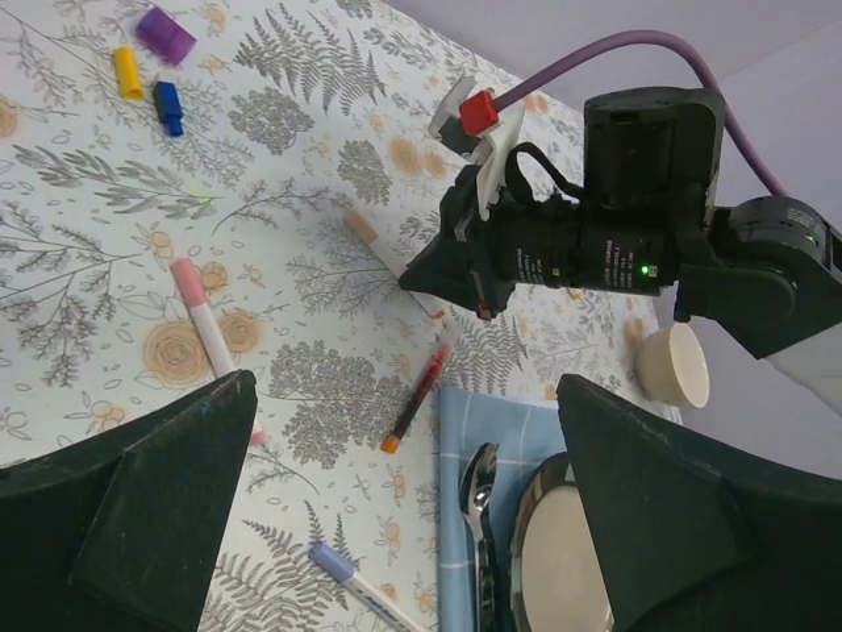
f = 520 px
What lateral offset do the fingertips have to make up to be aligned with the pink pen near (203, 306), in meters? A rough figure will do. left by 0.13 m
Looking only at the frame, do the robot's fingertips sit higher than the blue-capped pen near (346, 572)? yes
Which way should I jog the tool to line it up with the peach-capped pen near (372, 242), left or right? left
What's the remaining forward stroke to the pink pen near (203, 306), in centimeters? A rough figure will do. around 13 cm
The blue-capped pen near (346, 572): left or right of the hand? left
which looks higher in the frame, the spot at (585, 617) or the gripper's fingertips the gripper's fingertips
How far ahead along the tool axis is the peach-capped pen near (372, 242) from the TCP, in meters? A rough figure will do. around 0.25 m
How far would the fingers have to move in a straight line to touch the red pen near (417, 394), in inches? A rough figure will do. around 11 in
